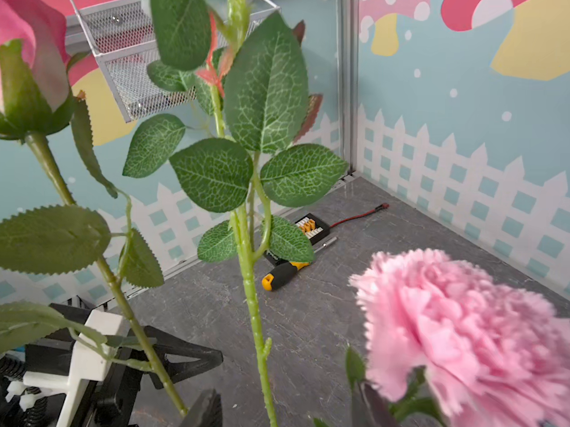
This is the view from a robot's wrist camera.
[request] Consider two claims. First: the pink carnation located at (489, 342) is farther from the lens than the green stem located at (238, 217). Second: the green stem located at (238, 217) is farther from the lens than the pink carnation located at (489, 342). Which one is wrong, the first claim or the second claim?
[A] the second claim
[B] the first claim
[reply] [B] the first claim
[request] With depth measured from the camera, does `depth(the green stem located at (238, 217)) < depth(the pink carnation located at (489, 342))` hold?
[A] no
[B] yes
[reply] [A] no
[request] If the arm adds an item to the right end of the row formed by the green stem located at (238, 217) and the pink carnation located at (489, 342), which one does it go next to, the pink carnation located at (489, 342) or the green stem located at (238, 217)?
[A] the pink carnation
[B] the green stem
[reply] [A] the pink carnation
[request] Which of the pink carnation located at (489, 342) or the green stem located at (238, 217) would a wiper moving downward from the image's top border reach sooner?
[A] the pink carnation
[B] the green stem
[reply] [B] the green stem
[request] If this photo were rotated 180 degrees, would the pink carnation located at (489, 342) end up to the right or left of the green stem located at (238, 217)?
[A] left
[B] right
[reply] [A] left
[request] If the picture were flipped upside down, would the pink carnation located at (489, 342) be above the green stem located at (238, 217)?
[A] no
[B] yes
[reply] [B] yes
